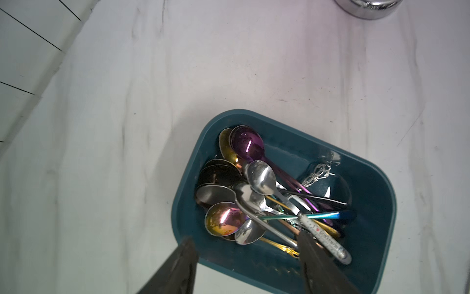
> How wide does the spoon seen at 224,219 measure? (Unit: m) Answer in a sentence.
Edge to edge, the spoon seen at 224,219 spans 0.045 metres.
